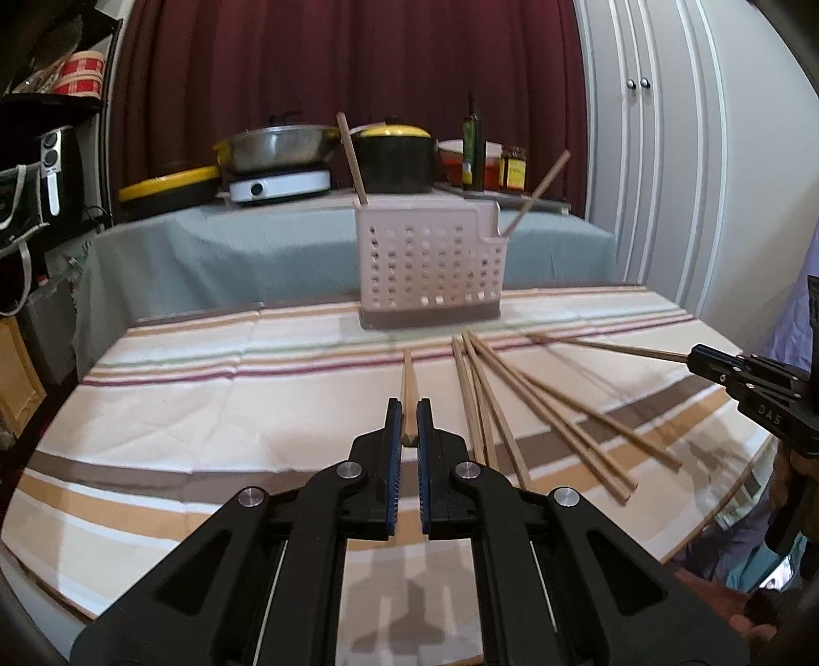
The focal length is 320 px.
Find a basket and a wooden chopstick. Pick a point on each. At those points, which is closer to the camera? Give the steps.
Basket: at (430, 259), depth ≈ 35.2 cm
Wooden chopstick: at (615, 486), depth ≈ 16.8 cm
Compare the depths: 16.8 < 35.2
Closer: wooden chopstick
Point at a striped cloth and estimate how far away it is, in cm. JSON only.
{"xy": [189, 412], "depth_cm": 23.2}
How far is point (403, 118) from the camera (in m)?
0.903
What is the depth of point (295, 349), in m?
0.338
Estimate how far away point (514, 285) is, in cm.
52.3
